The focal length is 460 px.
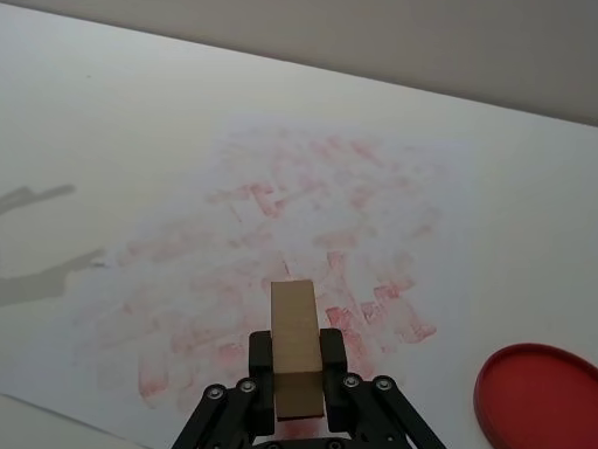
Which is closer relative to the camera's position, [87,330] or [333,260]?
[87,330]

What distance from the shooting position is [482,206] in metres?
0.32

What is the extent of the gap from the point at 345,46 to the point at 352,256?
0.30 metres

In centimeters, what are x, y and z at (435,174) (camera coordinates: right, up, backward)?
(10.2, 3.7, -34.7)

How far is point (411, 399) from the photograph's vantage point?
204 millimetres

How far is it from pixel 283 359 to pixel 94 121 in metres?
0.32

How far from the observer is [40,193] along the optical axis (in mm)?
311

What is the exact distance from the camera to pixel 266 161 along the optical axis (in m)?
0.35

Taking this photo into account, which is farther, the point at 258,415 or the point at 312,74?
the point at 312,74

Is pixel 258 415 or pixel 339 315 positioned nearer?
pixel 258 415

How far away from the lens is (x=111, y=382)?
203 millimetres

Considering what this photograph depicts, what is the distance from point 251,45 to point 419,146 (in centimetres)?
26.4

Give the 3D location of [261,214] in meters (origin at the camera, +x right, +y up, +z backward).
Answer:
(-0.025, 0.007, -0.303)

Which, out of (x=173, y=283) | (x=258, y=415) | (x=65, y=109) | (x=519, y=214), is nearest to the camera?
(x=258, y=415)

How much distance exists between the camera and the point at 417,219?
30.5 cm

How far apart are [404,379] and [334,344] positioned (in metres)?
0.07

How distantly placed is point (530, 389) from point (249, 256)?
15.8 cm

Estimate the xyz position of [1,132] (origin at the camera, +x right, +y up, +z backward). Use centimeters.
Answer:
(-24.7, 7.6, -37.2)

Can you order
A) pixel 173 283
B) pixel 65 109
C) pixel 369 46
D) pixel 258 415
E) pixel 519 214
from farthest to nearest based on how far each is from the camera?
pixel 369 46, pixel 65 109, pixel 519 214, pixel 173 283, pixel 258 415

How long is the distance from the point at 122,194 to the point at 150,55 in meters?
0.27

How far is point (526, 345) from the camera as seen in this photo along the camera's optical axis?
221 millimetres

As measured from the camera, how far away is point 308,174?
34.1cm

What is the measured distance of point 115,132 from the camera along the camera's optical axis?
0.38m
